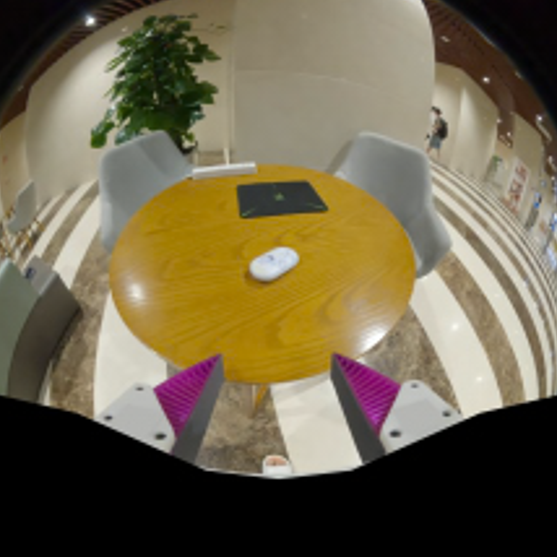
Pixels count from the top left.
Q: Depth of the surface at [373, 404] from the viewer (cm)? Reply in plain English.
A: From where the picture was taken, the surface at [373, 404] is about 9.3 centimeters away.
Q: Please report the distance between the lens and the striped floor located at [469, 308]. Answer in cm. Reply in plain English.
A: The depth of the striped floor located at [469, 308] is 147.0 centimeters.
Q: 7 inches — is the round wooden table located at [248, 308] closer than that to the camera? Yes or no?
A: no
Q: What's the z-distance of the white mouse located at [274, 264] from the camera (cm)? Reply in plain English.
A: From where the picture was taken, the white mouse located at [274, 264] is about 43.3 centimeters away.
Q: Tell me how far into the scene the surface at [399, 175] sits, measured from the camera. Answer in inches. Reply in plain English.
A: From where the picture was taken, the surface at [399, 175] is about 42.7 inches away.
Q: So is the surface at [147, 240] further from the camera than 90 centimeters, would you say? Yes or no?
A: no
